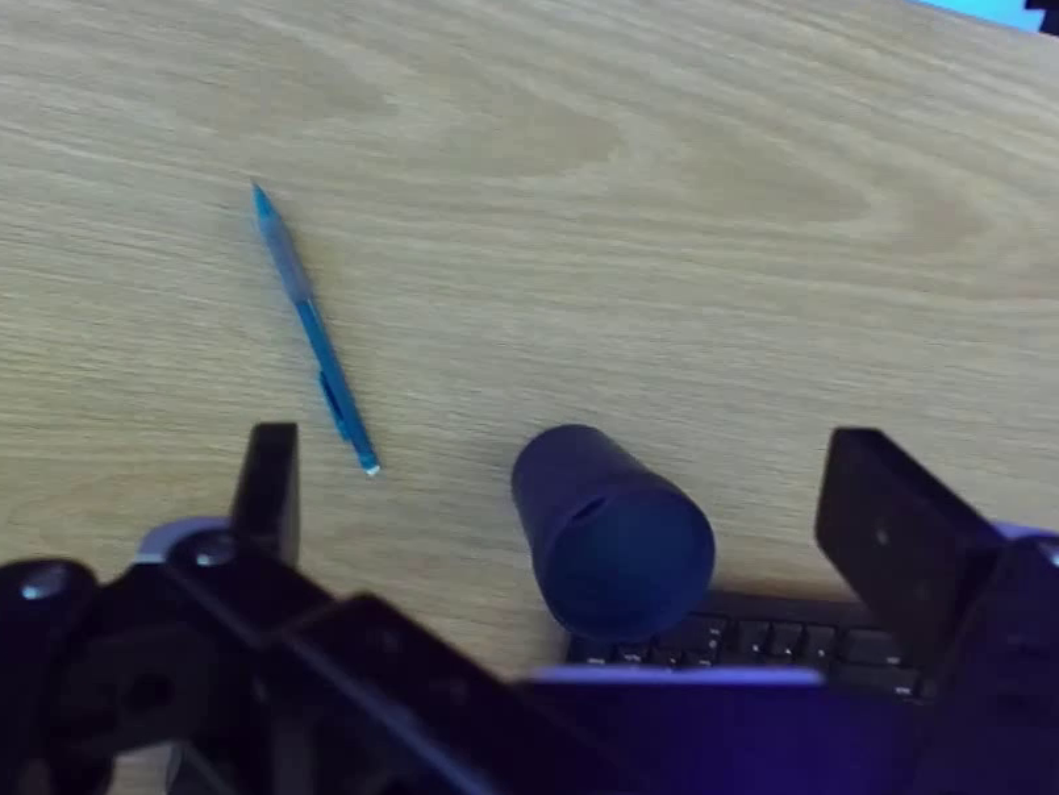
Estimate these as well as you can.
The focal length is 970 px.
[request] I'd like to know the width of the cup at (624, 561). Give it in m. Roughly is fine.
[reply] 0.07 m
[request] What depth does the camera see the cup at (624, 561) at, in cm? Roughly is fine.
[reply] 39 cm
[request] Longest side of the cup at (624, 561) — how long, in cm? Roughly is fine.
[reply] 10 cm
